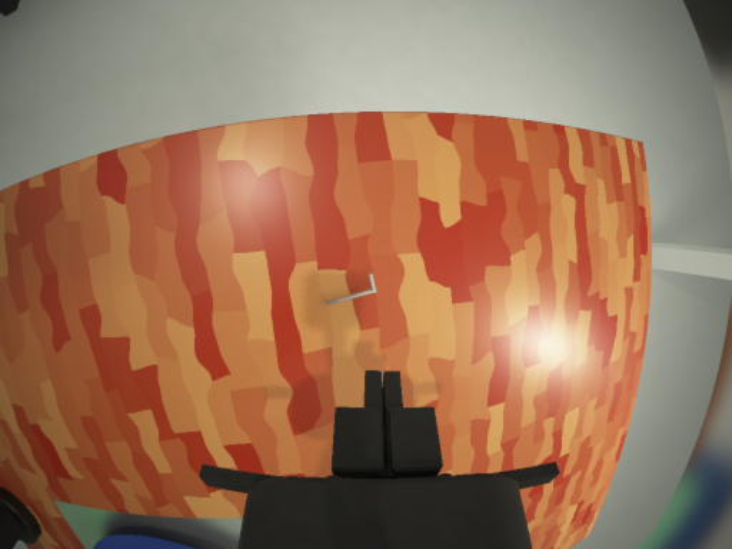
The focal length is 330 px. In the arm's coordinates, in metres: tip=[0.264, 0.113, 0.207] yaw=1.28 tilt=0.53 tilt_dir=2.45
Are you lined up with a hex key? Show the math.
Hex key: at (356, 295)
Spot straight below the gripper: (340, 321)
Offset right in the image ≈ 0.012 m
Offset up in the image ≈ 0.020 m
Image right, in the arm's axes = (cos(yaw), sin(yaw)) = (cos(1.28), sin(1.28)) = (0.287, 0.958)
Image up, in the arm's axes = (-sin(yaw), cos(yaw)) = (-0.958, 0.287)
Move = offset right * image right + offset up * image up = 0.012 * (0.287, 0.958) + 0.020 * (-0.958, 0.287) = (-0.016, 0.017) m
Target = tip + move = (0.264, 0.113) + (-0.016, 0.017) = (0.248, 0.130) m
Distance to move = sqrt((-0.016)^2 + 0.017^2) = 0.023 m
Lined up (within 0.02 m)? 0.023 >= 0.02, so no
